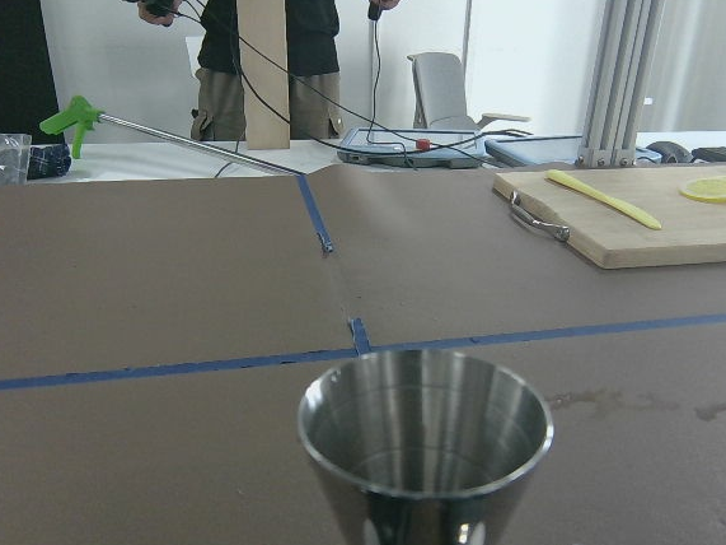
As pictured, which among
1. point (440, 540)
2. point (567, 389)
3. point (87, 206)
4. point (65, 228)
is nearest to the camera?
point (440, 540)

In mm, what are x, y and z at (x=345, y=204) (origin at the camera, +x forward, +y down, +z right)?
(618, -71, -18)

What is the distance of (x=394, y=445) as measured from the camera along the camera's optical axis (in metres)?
0.188

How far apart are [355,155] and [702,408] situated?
0.931 m

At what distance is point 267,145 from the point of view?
1273 mm

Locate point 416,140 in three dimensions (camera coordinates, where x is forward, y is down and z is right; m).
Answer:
(1.165, -0.258, 0.105)

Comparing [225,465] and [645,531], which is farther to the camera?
[225,465]

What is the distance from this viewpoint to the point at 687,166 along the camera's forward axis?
0.761 meters

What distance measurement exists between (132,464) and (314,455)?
0.152 meters

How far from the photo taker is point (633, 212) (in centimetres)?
54.3

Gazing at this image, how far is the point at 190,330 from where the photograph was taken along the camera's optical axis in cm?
38.1

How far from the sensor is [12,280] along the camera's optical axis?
1.452 ft

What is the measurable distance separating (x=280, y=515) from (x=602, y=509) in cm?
13.6

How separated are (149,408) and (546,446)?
0.221 metres

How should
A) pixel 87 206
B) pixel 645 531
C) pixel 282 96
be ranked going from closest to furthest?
pixel 645 531 < pixel 87 206 < pixel 282 96

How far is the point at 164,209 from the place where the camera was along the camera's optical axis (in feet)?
1.939

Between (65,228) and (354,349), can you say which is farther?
(65,228)

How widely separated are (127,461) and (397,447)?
14.9 centimetres

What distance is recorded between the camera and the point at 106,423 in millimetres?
296

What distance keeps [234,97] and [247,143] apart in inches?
13.08

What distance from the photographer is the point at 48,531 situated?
23.5 cm

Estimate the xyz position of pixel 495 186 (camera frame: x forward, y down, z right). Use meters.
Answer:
(0.669, -0.097, 0.150)

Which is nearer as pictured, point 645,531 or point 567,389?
point 645,531
